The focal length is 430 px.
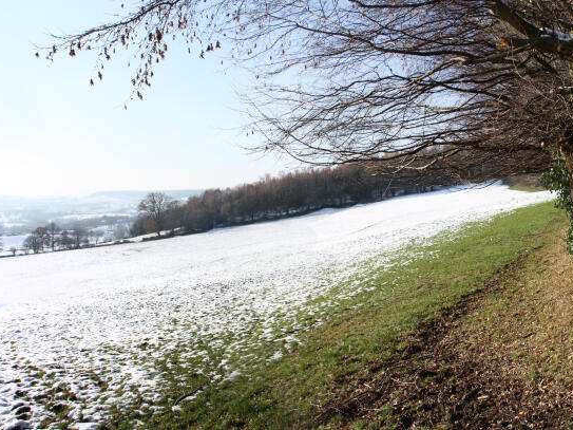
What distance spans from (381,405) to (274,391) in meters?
2.02

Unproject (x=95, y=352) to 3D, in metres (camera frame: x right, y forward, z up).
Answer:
(-4.89, 11.47, -3.57)

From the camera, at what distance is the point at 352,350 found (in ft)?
26.4

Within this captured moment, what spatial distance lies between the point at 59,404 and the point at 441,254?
1414 cm

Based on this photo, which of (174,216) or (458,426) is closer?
(458,426)

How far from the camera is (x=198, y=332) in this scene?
1213cm

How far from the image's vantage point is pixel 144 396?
7775 millimetres

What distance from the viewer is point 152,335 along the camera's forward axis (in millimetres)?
12528

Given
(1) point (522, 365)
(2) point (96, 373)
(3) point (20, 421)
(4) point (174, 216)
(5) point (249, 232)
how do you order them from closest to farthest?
(1) point (522, 365) → (3) point (20, 421) → (2) point (96, 373) → (5) point (249, 232) → (4) point (174, 216)

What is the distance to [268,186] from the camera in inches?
3139

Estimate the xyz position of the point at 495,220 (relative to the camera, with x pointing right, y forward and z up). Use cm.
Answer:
(1276, 2511, -34)

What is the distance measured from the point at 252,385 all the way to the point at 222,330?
179 inches

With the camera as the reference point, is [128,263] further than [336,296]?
Yes

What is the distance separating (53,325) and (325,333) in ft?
38.0

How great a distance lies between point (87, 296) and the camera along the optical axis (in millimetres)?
25731

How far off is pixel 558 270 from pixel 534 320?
3.17 metres

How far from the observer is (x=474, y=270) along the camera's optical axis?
490 inches

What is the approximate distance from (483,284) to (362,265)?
8229 millimetres

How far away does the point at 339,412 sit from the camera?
5823mm

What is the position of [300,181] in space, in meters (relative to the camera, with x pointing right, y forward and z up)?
(2.73, 75.13, 5.88)

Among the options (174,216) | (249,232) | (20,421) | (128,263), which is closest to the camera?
(20,421)

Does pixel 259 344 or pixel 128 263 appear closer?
pixel 259 344

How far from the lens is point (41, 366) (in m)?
10.7
